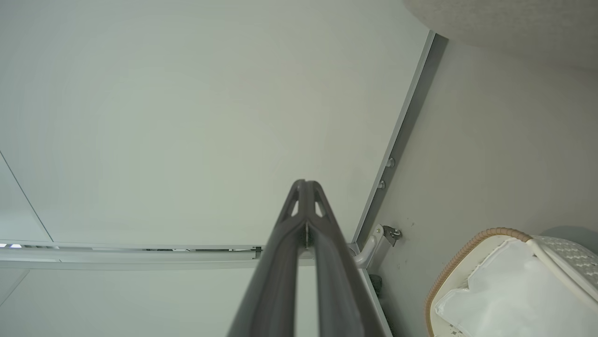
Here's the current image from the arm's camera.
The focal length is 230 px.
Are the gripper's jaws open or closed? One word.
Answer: Closed
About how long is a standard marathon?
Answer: About 42 kilometres
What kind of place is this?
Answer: A plain room with pale panels
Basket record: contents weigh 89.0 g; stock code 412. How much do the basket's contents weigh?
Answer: The basket's contents weigh 89.0 g.
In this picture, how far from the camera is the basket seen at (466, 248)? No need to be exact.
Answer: That's 37 centimeters.
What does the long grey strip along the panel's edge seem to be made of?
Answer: It seems to be made of metal.
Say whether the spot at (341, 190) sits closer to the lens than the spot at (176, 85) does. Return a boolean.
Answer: False
